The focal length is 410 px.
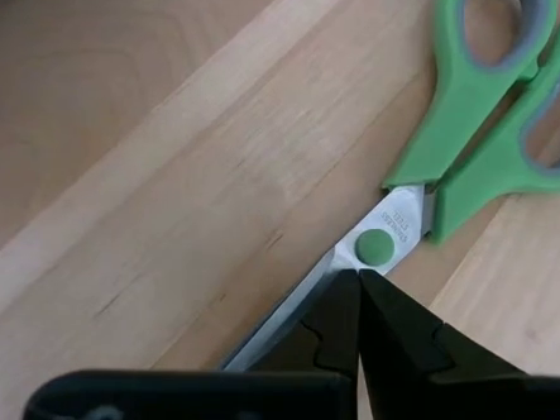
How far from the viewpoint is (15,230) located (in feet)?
0.289

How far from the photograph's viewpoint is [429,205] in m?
0.102

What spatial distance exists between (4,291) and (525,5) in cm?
15.0

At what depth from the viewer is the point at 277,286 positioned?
9.4cm

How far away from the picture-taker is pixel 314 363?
5.9cm

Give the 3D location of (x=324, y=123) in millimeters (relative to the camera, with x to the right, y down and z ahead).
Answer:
(11, -21, 100)

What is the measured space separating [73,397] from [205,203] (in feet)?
0.200

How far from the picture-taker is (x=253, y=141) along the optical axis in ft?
0.319

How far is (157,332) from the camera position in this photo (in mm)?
88

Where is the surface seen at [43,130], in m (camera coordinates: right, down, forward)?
(-0.050, -0.017, 0.091)

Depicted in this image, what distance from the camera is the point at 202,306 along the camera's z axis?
90 millimetres

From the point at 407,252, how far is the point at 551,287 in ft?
0.144

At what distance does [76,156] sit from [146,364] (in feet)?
0.155

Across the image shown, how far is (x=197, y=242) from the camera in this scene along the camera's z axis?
0.304 feet

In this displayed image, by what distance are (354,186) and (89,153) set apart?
61mm

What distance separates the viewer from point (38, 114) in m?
0.091

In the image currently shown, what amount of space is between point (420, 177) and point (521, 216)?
3.3 cm

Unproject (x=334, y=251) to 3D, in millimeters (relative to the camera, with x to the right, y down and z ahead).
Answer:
(13, 10, 96)
